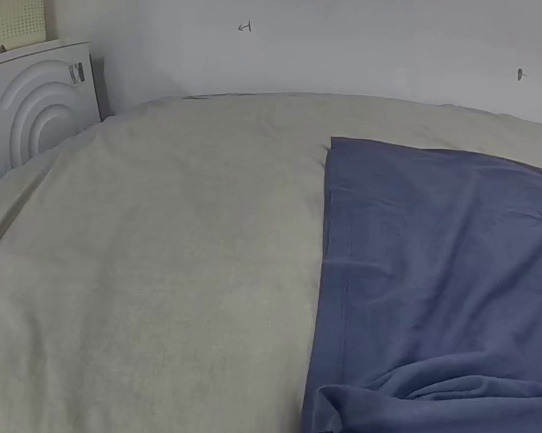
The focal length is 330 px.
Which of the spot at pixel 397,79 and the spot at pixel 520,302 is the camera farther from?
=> The spot at pixel 397,79 is deeper.
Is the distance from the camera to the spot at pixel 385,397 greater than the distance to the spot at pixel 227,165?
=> no
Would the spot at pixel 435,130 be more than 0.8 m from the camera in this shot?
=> no
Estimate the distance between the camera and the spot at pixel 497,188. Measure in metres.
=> It's roughly 0.346 m from the lens.
